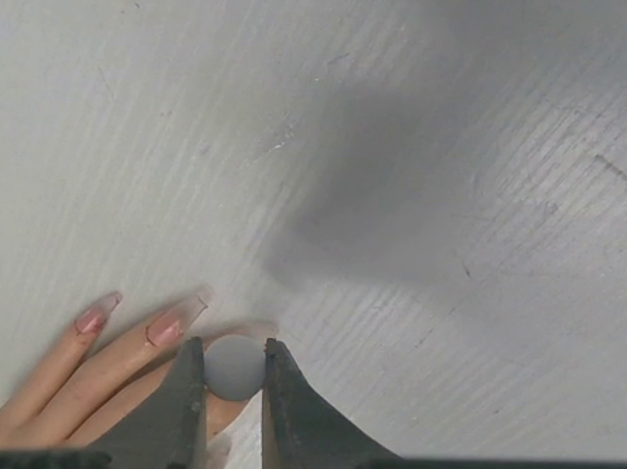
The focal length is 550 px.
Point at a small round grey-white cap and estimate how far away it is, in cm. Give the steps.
Position in the image: (236, 358)
Edges: (234, 335), (234, 400)
Span in pixels = 400 − 335 = 65 px
Real span ≈ 1.6 cm
Distance = focal length × real span ÷ span in pixels = 550 × 1.6 ÷ 65 = 13.5 cm
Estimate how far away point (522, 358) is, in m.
0.162
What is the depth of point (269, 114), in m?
0.156
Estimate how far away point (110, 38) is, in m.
0.161
